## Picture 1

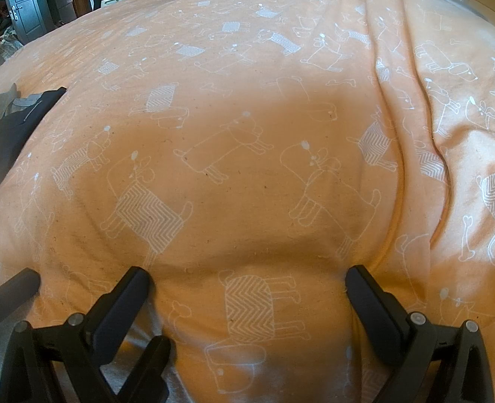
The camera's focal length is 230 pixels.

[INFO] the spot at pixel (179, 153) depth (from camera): 14.0 cm.
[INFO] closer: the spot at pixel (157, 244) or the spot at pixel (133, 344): The spot at pixel (133, 344).
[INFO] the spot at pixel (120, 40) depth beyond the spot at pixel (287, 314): 19.3 cm.
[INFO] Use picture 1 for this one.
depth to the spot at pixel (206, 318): 9.4 cm.
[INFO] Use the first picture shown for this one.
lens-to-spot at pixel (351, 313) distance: 9.0 cm.
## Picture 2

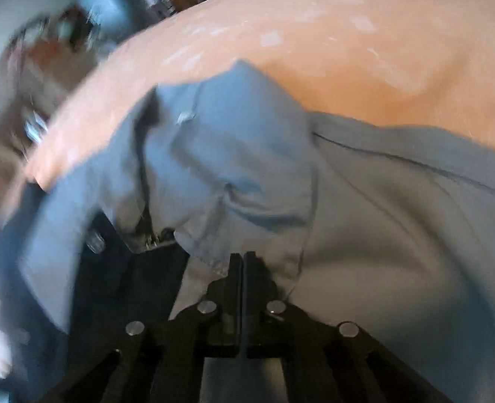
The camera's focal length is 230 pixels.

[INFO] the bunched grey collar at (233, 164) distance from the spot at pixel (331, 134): 6.8 cm.
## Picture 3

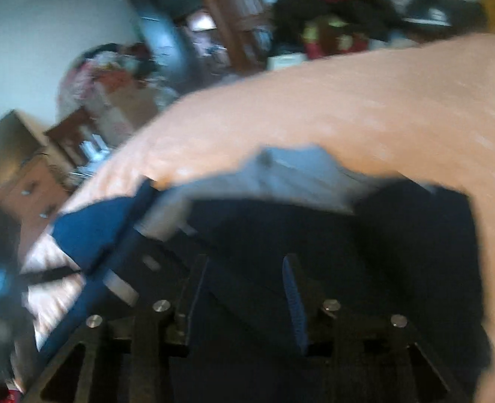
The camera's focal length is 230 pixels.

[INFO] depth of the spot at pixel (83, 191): 75.5 cm.
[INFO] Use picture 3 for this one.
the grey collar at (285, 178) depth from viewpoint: 32.7 cm.
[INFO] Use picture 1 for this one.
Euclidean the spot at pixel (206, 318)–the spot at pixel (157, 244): 4.6 cm.
